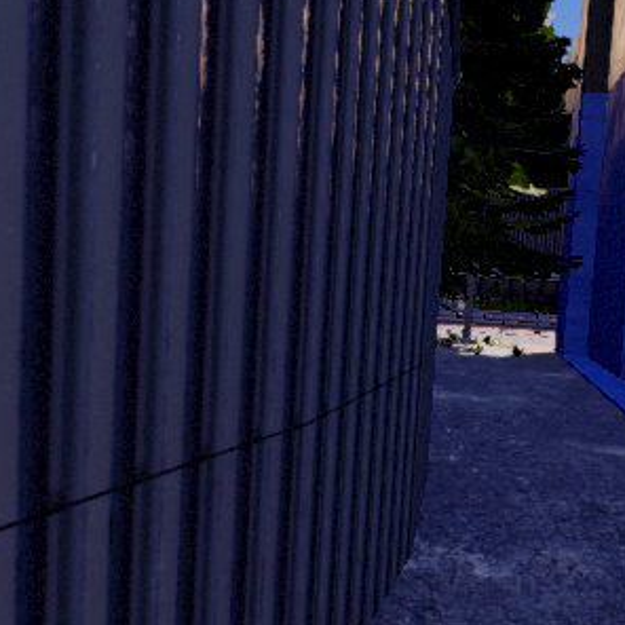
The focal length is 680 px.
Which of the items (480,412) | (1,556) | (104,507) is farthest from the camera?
(480,412)

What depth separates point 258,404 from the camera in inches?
67.3

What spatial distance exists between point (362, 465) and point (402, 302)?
2.37ft

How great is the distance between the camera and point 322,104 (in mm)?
1848

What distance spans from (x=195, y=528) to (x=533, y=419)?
5741 millimetres

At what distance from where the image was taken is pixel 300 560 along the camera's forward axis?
1943mm

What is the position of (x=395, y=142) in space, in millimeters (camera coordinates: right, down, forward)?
(328, -634, 2529)

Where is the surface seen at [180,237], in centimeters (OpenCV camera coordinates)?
(-25, -15, 144)

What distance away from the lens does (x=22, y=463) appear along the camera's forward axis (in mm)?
1175

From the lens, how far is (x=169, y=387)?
4.73 ft

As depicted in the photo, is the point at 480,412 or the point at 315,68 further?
the point at 480,412

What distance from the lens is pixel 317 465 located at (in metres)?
2.01

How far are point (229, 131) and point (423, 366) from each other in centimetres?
200

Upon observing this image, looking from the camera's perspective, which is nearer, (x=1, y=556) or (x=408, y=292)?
(x=1, y=556)

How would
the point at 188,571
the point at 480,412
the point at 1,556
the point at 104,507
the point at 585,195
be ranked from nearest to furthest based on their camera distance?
the point at 1,556
the point at 104,507
the point at 188,571
the point at 480,412
the point at 585,195

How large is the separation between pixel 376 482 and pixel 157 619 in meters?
1.30

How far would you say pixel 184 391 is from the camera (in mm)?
1480

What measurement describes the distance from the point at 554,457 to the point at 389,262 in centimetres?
341

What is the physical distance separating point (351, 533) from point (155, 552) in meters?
1.07

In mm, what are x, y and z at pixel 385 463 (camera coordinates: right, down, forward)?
(312, 618, 2734)

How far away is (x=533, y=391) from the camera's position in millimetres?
8336

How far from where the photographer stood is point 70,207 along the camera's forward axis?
121 cm

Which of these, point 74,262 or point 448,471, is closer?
point 74,262
